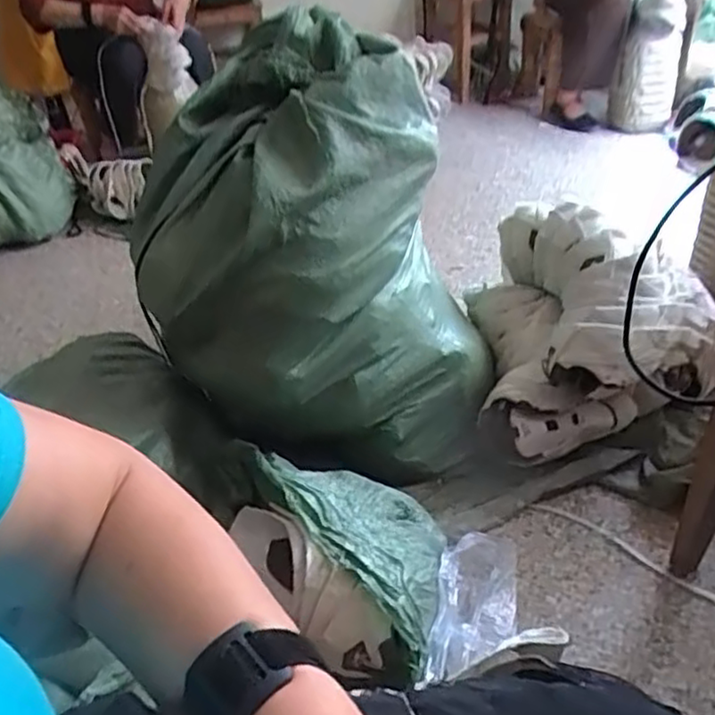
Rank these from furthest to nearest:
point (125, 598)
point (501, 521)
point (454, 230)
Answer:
point (454, 230), point (501, 521), point (125, 598)

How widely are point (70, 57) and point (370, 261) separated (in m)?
1.846

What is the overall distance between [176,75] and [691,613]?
1.903 m

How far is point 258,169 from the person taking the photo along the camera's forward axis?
847 millimetres

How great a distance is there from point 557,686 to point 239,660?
0.180 metres

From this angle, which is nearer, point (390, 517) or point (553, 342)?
point (390, 517)

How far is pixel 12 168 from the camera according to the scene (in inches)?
70.17

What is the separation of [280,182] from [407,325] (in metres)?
0.286

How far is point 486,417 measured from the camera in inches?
41.47

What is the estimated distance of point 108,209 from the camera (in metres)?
2.007

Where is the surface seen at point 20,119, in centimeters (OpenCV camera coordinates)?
(-94.8, -67.0, 191.5)

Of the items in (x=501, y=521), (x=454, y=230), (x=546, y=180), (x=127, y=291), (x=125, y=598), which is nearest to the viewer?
(x=125, y=598)

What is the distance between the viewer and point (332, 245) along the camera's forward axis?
88.1 centimetres

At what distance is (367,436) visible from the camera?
1.028m

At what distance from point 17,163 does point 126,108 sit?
45.7 cm

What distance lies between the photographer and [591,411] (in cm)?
103.1

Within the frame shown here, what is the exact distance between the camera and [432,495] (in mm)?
1033

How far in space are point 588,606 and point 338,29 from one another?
88.6 centimetres

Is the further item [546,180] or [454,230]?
[546,180]

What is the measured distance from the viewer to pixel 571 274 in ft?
3.450

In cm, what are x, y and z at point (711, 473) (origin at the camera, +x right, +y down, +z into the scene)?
(41.7, 13.7, 80.1)

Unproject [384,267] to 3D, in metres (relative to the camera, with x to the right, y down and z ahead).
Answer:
(0.038, -0.126, 0.946)

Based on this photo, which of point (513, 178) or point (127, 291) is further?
point (513, 178)
